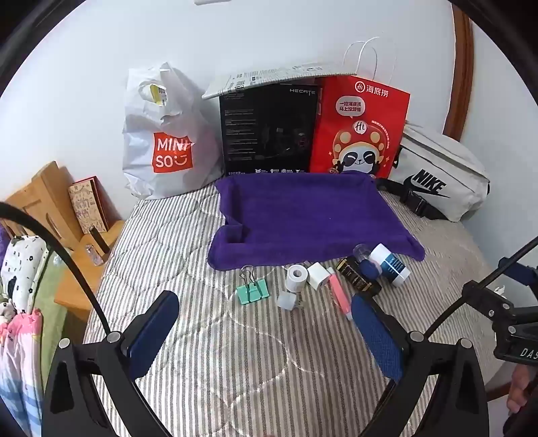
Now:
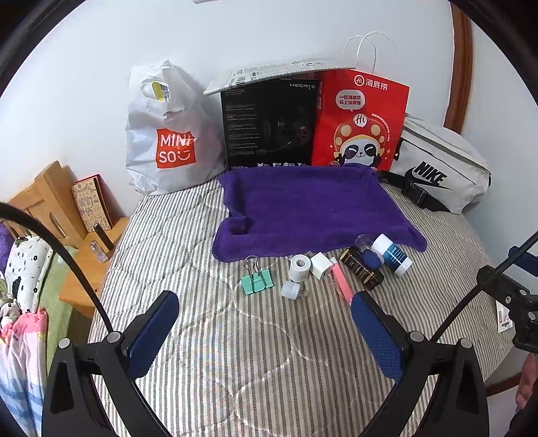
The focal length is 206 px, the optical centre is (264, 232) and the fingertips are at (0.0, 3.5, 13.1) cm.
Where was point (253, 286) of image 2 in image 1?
[248, 296]
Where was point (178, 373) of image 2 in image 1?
[172, 382]
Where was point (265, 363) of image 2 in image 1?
[260, 374]
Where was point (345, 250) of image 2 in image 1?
[342, 260]
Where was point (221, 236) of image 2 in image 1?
[217, 244]
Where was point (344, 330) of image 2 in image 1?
[341, 341]
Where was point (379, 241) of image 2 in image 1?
[377, 251]
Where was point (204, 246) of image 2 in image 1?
[200, 254]
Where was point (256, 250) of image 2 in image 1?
[252, 259]
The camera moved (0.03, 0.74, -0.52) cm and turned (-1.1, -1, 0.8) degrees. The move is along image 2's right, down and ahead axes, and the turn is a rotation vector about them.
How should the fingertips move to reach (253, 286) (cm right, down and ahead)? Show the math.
Match in image 1: (248, 296)
Lens distortion: small
Without the rotation = (248, 296) rotated by (1.1, 1, -0.8) degrees = (253, 292)
Parallax in y = 292 - 286 = 6 px, too small to triangulate
Estimated depth ~ 28.0 cm
Right of the camera ~ -1.6 cm
Down from the camera ~ 7.5 cm
From the fingertips = (right, down, depth) - fingertips = (-1.6, 7.5, 28.0) - (0.0, 3.5, 13.1) = (-1.6, 4.0, 14.9) cm
Between the fingers? no
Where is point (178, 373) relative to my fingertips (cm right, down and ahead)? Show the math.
Match in image 1: (172, 382)
Lens distortion: too large to triangulate
Estimated depth ~ 19.7 cm
Right of the camera ~ -10.8 cm
Down from the camera ~ 17.7 cm
From the fingertips = (right, down, depth) - fingertips = (-10.8, 17.7, 19.7) - (0.0, 3.5, 13.1) = (-10.8, 14.2, 6.6) cm
Between the fingers? no
